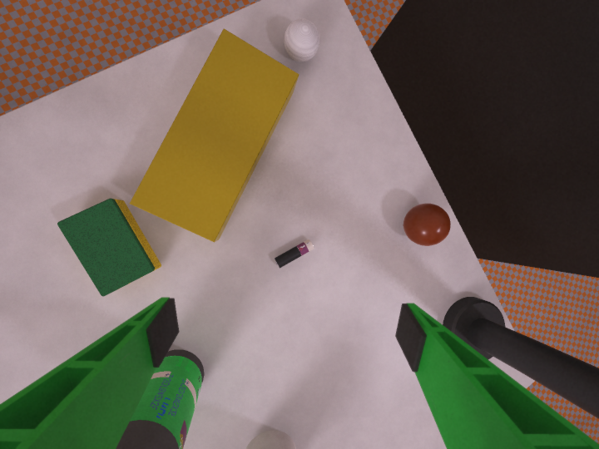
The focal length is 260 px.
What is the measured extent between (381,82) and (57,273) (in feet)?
1.51

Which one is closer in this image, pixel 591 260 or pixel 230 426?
pixel 230 426

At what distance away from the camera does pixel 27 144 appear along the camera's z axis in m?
0.28

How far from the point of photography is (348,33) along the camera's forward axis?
0.35m

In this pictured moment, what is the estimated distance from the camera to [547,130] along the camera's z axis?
47.4 centimetres

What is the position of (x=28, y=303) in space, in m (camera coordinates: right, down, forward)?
(-0.295, 0.087, 0.287)

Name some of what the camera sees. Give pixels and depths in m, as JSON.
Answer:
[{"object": "sponge", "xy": [110, 245], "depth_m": 0.275}, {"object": "ball", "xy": [427, 224], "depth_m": 0.319}, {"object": "box", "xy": [216, 138], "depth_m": 0.278}, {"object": "battery", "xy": [294, 253], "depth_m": 0.326}, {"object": "bottle", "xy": [166, 404], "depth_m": 0.227}]

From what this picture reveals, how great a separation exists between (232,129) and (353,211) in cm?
18.3

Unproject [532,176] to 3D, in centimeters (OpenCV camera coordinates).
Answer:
(47.8, -9.8, 53.9)

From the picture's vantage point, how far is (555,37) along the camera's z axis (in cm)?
40.0

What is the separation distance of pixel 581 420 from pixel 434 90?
1.75m

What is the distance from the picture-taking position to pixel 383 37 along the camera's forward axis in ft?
2.23

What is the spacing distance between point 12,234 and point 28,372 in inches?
5.97

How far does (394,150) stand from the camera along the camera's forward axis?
1.198ft

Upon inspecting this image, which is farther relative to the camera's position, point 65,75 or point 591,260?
point 65,75

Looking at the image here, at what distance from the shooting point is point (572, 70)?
1.321 ft

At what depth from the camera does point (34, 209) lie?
28.7 centimetres

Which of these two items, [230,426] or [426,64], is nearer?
[230,426]
